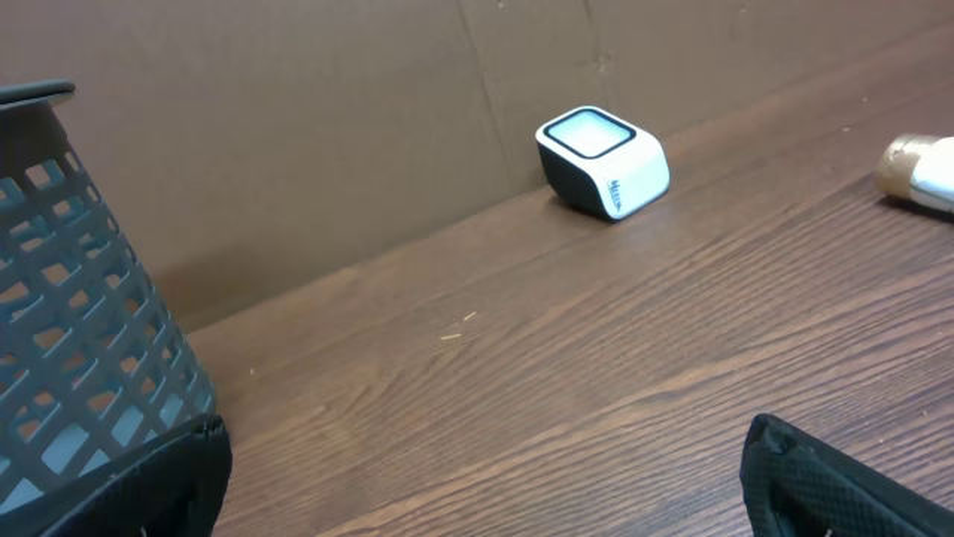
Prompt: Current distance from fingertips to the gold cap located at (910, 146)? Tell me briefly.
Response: The distance separating the gold cap located at (910, 146) from the fingertips is 17.0 inches.

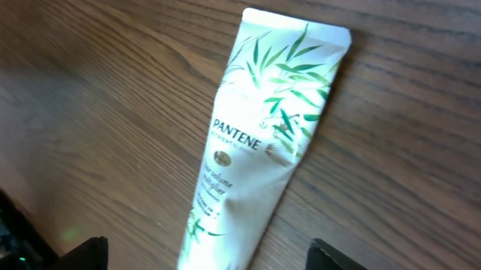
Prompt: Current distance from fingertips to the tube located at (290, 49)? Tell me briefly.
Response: The distance separating the tube located at (290, 49) from the fingertips is 4.1 inches.

